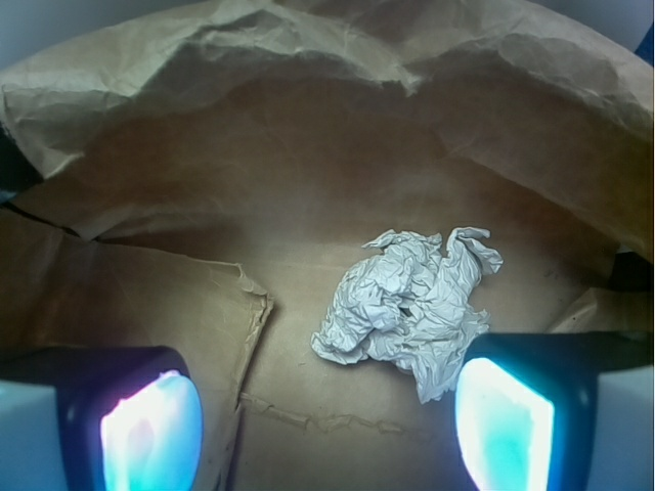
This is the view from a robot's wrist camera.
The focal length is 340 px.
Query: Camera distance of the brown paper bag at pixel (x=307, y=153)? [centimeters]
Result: It's roughly 12.7 cm from the lens.
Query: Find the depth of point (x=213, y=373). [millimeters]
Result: Maybe 135 mm.
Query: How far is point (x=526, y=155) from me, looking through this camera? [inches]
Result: I'd estimate 3.7 in.
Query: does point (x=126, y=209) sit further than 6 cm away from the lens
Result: Yes
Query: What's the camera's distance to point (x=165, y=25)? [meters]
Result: Maybe 0.070 m.
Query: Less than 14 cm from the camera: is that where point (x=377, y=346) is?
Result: Yes
